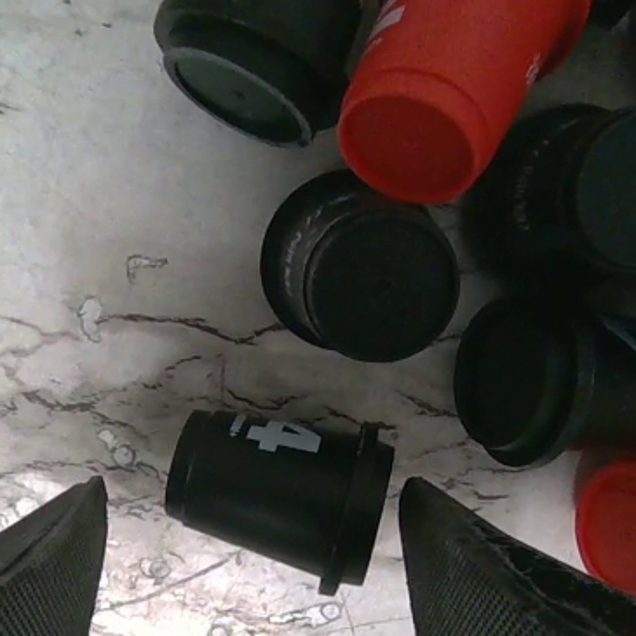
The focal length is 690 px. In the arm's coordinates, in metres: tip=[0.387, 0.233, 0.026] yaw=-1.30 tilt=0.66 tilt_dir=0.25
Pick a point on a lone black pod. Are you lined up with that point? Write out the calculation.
Lone black pod: at (281, 493)
Spot straight below the gripper: (237, 501)
Gap right in the image ≈ 0.009 m
Gap up in the image ≈ 0.006 m
Image right, in the arm's axes = (cos(yaw), sin(yaw)) = (cos(-1.30), sin(-1.30)) = (0.267, -0.964)
Image up, in the arm's axes = (-sin(yaw), cos(yaw)) = (0.964, 0.267)
Move = gap right × image right + gap up × image up = 0.009 × (0.267, -0.964) + 0.006 × (0.964, 0.267) = (0.008, -0.007) m
Goal = tip + move = (0.387, 0.233) + (0.008, -0.007) = (0.395, 0.226) m
Distance to move = √(0.008² + (-0.007)²) = 0.011 m
Lined up (within 0.02 m)? 0.011 < 0.02, so yes
